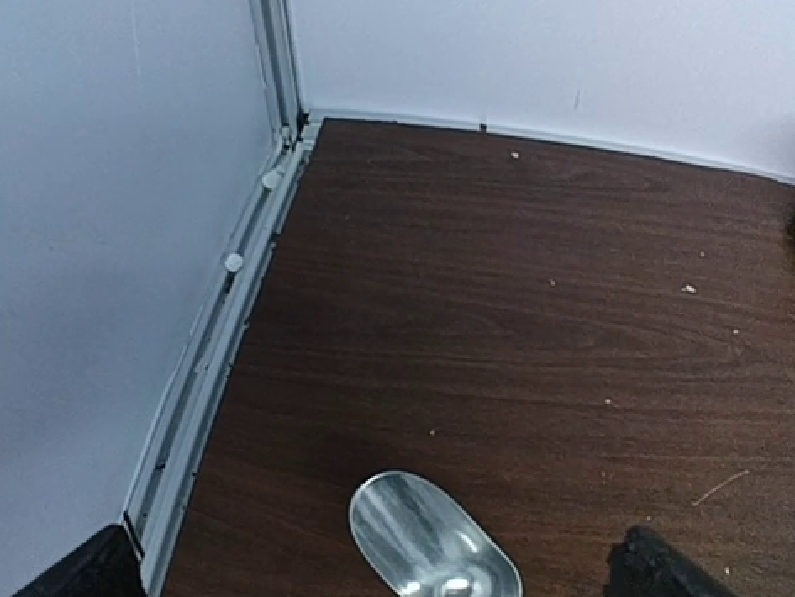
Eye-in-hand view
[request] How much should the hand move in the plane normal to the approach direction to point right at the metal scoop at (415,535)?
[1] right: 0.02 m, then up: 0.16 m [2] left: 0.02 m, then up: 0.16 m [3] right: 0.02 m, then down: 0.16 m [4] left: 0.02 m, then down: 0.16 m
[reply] 3
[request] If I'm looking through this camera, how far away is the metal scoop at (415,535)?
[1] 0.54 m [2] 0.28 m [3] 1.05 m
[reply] 2
